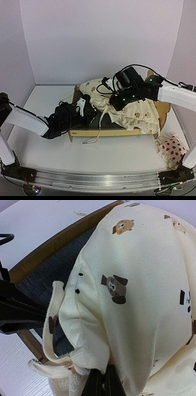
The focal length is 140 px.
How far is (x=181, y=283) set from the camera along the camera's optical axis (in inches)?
4.35

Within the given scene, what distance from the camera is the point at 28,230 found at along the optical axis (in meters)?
0.391

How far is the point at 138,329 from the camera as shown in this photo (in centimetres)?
10.4

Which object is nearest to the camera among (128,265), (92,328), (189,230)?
(92,328)

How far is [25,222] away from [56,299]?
0.435 metres

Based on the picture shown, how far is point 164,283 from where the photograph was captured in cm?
10.8

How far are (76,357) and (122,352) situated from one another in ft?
0.110

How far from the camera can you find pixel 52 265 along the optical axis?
27.5cm

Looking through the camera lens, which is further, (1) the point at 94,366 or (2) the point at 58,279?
(2) the point at 58,279

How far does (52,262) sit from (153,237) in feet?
0.699

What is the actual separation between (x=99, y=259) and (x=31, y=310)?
0.300 ft

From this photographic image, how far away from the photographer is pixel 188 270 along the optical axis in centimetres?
13.4

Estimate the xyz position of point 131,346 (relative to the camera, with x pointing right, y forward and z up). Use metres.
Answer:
(0.025, 0.100, -0.037)

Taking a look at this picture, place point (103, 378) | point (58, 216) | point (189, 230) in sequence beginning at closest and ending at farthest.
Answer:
point (103, 378), point (189, 230), point (58, 216)

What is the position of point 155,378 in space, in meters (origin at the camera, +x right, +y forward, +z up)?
(0.058, 0.122, -0.083)

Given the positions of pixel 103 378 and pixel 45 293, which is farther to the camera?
pixel 45 293

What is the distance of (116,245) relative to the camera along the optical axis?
13.7 cm

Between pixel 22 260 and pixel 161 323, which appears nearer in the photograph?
pixel 161 323

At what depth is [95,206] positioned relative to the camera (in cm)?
44.3

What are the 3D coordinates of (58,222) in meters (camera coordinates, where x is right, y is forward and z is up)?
(-0.129, 0.406, 0.242)

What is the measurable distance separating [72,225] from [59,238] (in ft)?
0.131

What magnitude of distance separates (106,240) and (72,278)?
2.27 inches

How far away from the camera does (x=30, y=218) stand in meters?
0.409
